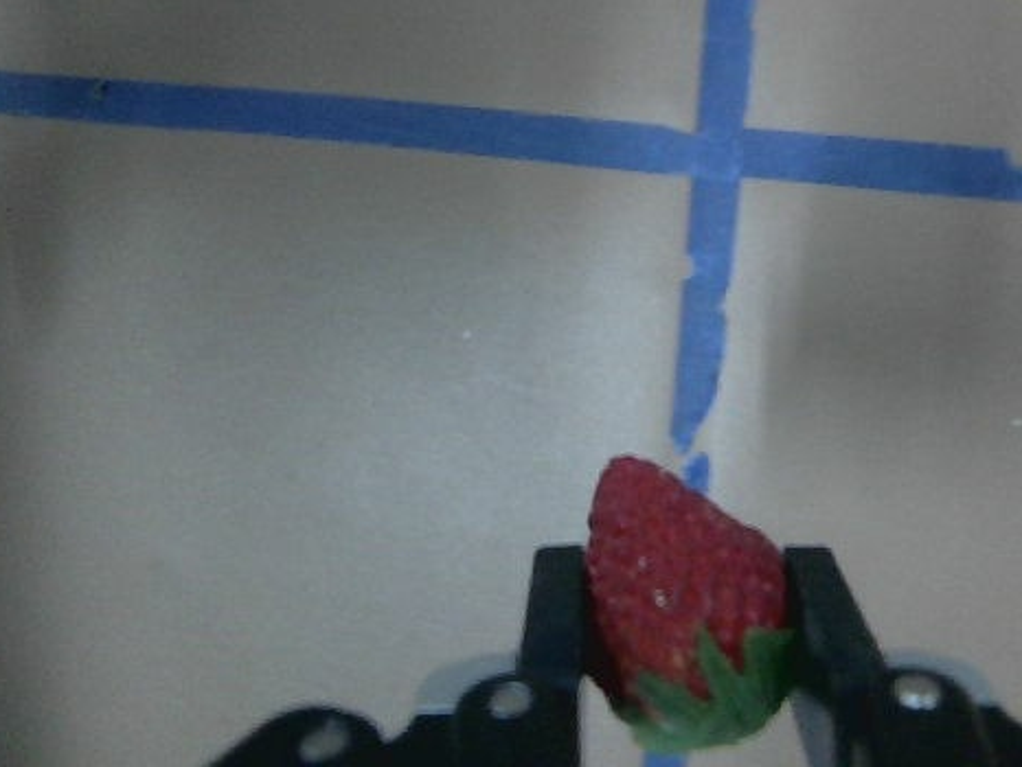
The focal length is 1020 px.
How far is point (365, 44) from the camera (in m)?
0.214
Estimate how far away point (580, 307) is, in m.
0.214
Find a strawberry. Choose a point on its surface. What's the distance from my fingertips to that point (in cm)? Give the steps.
Where the fingertips would meet: at (682, 610), depth ~ 16.0 cm
Strawberry: at (683, 579), depth ~ 13.5 cm
Forward = object depth - fingertip depth = 13.5 - 16.0 = -2.5 cm
Right of the fingertips ~ -0.2 cm
Down from the fingertips ~ -1.3 cm
Straight-line distance = sqrt(forward**2 + right**2 + down**2) = sqrt((-2.5)**2 + (-0.2)**2 + (-1.3)**2) = 2.8 cm
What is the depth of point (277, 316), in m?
0.228
